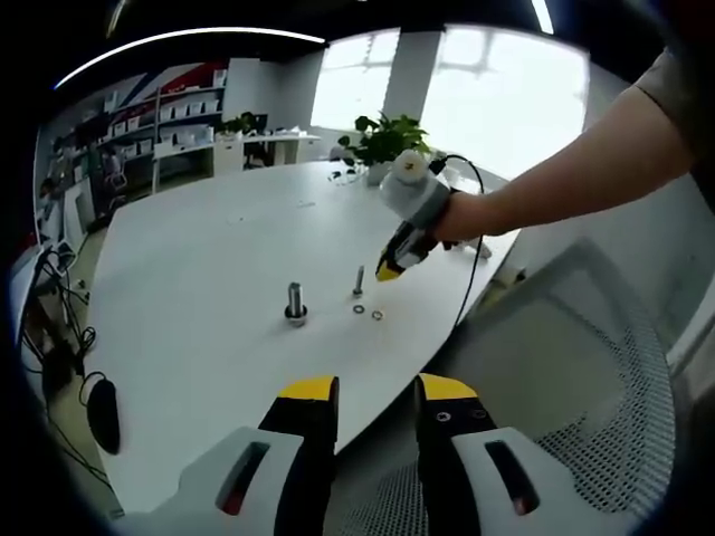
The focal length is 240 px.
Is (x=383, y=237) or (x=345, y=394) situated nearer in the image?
(x=345, y=394)

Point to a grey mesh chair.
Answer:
[581, 369]

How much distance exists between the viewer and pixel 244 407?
0.715 ft

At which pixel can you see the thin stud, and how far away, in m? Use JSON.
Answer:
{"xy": [359, 281], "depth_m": 0.406}

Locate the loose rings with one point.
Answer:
(378, 314)

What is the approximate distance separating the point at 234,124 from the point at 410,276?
369.0 centimetres

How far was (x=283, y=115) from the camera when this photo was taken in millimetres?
4275

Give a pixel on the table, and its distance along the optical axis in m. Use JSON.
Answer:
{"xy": [201, 335], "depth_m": 0.278}

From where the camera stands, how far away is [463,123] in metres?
2.20

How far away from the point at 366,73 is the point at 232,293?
13.312 ft

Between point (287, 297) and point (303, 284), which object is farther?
point (303, 284)

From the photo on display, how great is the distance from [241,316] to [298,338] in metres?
0.10

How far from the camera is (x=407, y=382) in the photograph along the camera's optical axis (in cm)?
29.5

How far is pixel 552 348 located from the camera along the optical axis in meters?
0.21

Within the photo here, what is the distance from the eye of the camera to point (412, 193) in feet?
0.81

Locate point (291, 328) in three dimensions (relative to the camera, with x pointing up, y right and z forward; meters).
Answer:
(-0.084, -0.124, 0.333)

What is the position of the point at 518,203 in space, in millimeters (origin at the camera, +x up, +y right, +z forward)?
(75, 157, 215)

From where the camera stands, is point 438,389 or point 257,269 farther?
point 257,269

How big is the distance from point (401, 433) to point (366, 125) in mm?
1085

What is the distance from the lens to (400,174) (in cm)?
23.4

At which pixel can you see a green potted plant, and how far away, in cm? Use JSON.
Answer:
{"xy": [385, 140], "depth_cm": 93.6}

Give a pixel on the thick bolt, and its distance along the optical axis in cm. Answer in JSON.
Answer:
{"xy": [295, 302], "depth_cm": 31.9}

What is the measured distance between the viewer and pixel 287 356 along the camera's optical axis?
29.3cm
